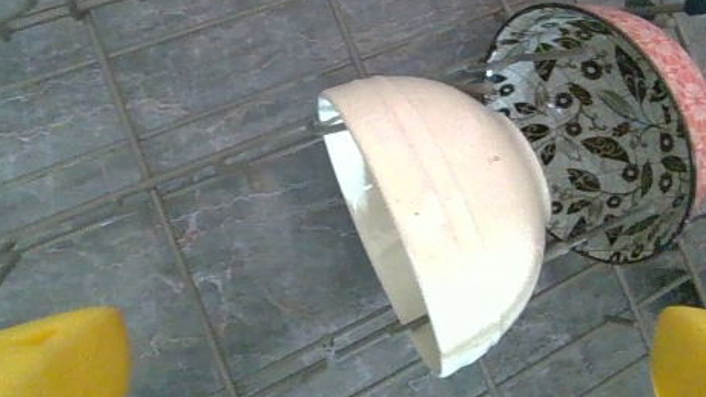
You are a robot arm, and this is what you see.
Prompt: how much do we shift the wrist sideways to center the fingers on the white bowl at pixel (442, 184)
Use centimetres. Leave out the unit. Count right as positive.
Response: 1.6

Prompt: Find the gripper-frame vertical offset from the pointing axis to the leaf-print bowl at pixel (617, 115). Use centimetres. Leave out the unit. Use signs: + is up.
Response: -5.8

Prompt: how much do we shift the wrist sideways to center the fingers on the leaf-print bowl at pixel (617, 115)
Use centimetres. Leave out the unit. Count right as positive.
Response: 11.1

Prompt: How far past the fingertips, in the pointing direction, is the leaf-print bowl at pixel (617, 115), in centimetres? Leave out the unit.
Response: 19.4

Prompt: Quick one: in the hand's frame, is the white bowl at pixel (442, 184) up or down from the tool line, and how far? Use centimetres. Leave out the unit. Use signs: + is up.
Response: -2.9

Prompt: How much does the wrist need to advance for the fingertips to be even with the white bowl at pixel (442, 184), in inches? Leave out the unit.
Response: 3.5

